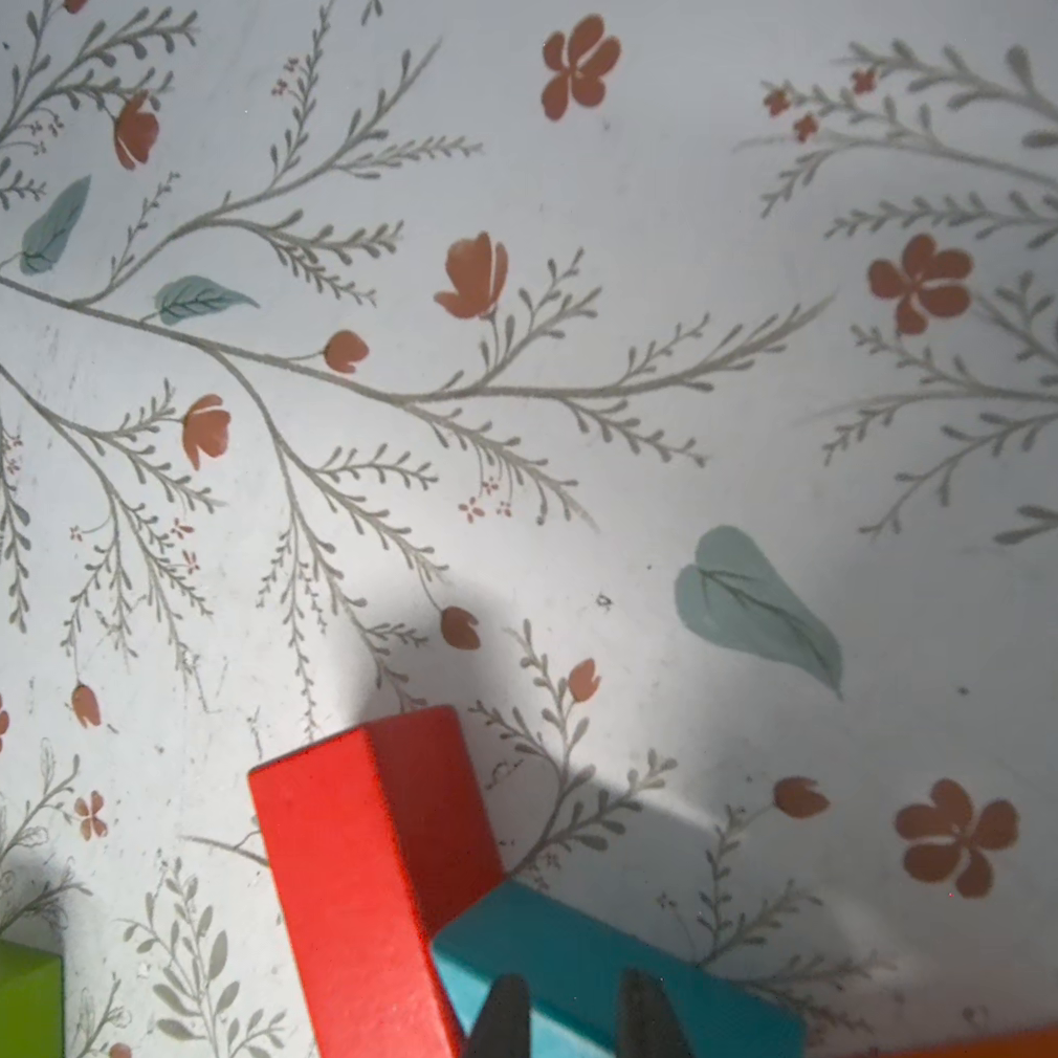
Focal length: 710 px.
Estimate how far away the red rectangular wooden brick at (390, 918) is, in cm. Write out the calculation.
Real span ~ 3.3 cm
Opposite edges: (291, 944), (484, 894)
Apparent span = sqrt((484 - 291)**2 + (944 - 894)**2) = 199 px
Depth = focal length * real span / apparent span = 710 * 3.3 / 199 = 11.8 cm
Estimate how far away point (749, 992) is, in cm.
12.0
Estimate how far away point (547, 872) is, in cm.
13.4
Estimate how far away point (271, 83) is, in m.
0.157
